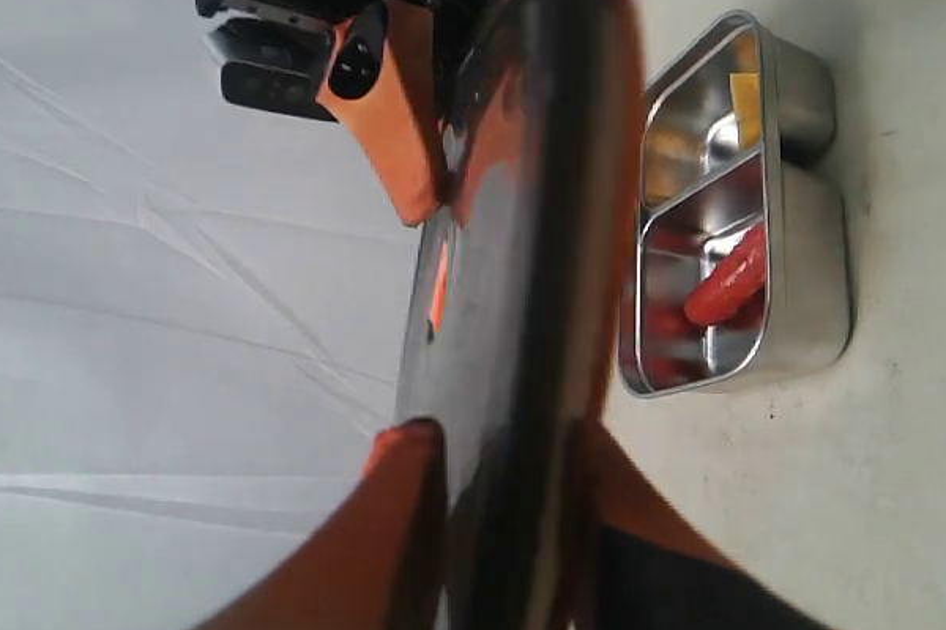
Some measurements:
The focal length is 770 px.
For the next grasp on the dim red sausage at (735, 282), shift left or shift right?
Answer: right
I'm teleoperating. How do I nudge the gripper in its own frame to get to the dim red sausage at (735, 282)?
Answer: right by 5.7in, down by 3.9in, forward by 13.3in
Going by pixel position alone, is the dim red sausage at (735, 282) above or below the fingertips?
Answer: above
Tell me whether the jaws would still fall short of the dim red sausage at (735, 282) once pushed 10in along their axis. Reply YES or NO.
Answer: YES
